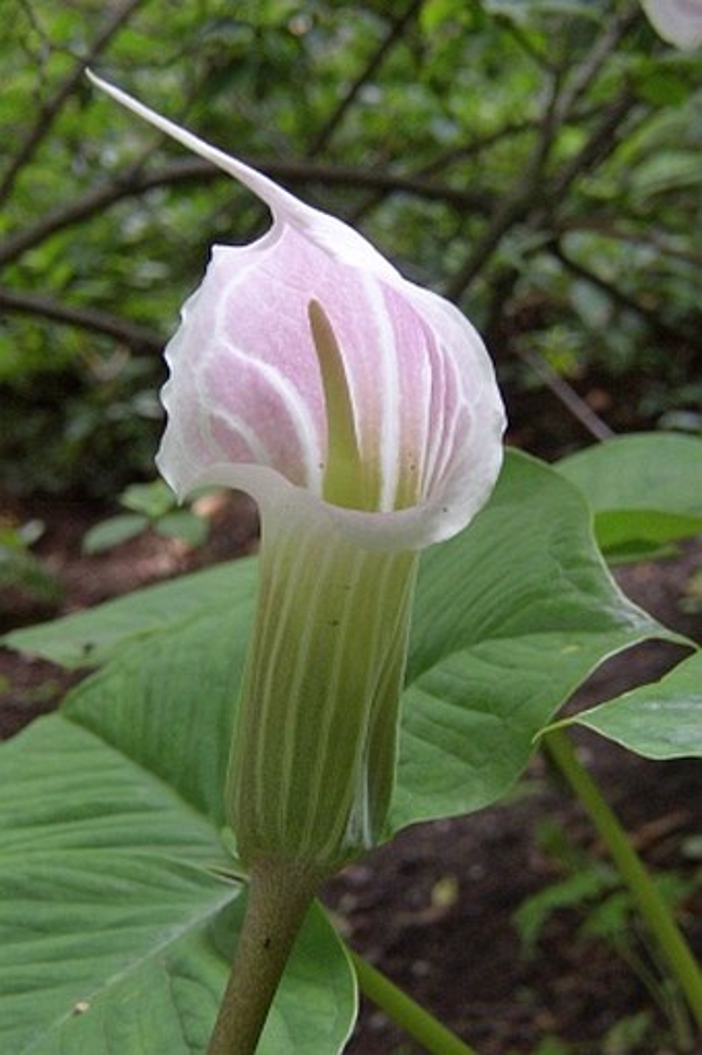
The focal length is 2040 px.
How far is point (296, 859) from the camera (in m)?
0.33
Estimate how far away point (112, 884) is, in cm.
39.0
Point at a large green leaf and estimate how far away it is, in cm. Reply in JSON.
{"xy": [504, 641], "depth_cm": 38.1}
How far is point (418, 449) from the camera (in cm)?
32.2
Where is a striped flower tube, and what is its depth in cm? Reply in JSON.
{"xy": [329, 498], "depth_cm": 32.4}
